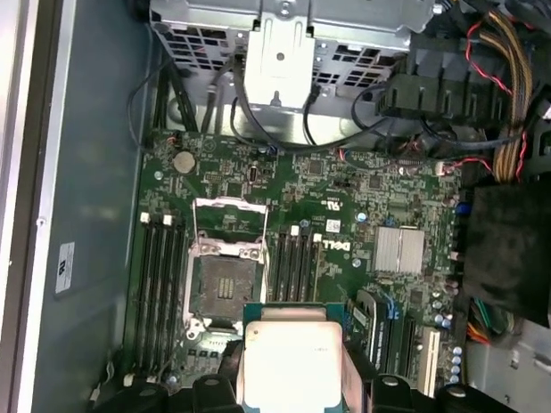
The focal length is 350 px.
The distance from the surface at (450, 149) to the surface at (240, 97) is 21 centimetres.
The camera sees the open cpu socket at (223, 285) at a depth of 33 centimetres.
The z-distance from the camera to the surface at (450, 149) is 34 centimetres.
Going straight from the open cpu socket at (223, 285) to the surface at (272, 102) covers 17 centimetres.
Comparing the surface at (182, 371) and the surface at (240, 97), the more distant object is the surface at (182, 371).
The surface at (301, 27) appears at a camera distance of 26 centimetres.
